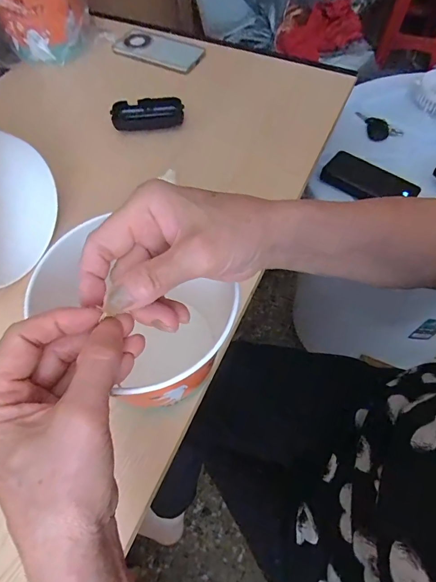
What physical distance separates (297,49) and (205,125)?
0.58 metres

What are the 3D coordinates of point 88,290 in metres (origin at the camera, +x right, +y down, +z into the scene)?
(-0.080, 0.000, 0.219)

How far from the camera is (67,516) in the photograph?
159mm

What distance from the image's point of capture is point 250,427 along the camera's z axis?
0.45 metres

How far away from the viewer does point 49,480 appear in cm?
16.1

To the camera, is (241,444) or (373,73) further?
(373,73)

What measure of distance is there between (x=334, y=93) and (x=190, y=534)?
1.06 m

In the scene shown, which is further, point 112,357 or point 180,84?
point 180,84

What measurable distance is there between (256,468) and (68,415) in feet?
1.15

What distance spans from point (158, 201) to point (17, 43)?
65.6 cm

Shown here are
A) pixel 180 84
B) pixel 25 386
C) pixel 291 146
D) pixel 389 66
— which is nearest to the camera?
pixel 25 386

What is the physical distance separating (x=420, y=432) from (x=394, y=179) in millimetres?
489

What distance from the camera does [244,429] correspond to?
453mm

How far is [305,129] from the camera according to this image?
74.6cm

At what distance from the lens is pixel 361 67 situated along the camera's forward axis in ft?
3.77

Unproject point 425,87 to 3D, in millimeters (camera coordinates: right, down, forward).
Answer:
(430, -422, 780)

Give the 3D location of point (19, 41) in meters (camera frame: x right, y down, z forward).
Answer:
(-0.350, -0.435, 0.645)

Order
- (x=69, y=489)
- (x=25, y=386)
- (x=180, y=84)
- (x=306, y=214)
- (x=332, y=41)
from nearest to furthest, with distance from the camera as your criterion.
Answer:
(x=69, y=489)
(x=25, y=386)
(x=306, y=214)
(x=180, y=84)
(x=332, y=41)

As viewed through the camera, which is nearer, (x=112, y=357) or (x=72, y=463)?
(x=72, y=463)

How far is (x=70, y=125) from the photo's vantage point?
687mm

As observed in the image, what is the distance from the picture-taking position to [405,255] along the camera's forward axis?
0.31 meters

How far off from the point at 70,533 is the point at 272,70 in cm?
74.0

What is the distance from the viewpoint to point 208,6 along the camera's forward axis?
1.14 m
